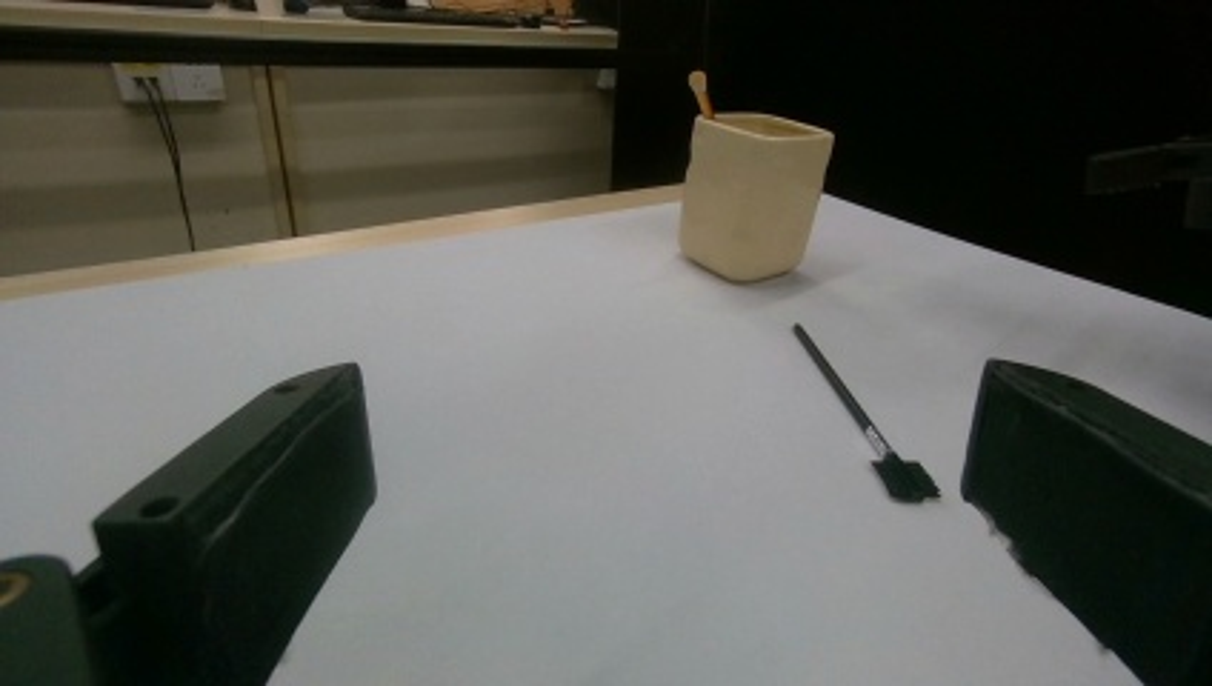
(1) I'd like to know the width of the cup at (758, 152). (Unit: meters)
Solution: Around 0.098 meters, I'd say.
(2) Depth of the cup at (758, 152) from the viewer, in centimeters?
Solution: That's 41.9 centimeters.
